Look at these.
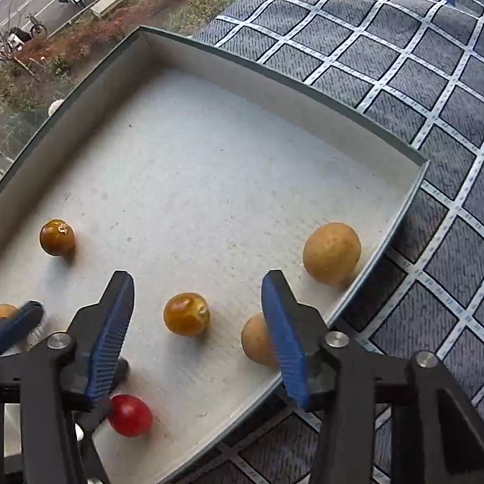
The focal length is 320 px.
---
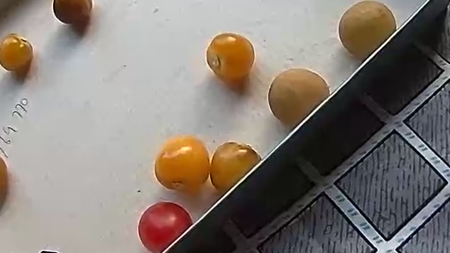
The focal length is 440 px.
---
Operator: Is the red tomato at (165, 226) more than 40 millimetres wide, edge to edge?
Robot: No
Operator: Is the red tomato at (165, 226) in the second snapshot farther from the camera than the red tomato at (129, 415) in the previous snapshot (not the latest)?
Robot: Yes
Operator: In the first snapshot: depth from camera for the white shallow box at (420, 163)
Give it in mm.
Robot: 116
